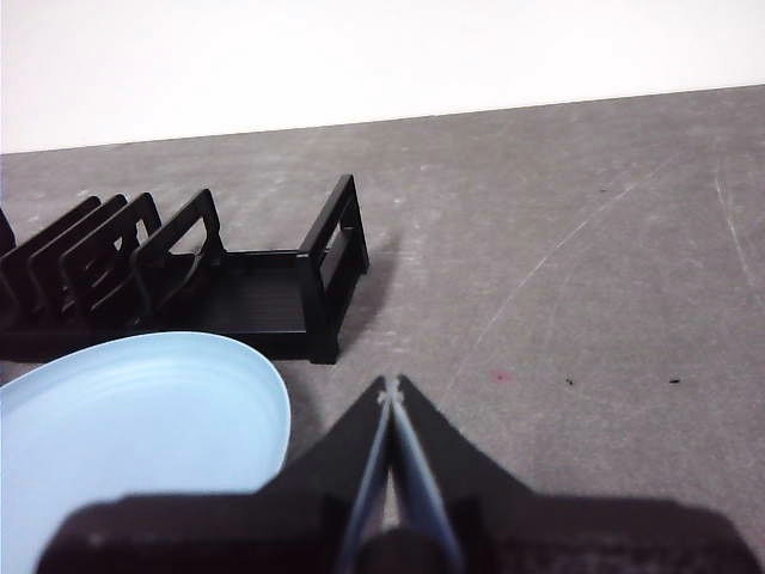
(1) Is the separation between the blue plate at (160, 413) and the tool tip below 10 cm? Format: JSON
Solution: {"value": false}
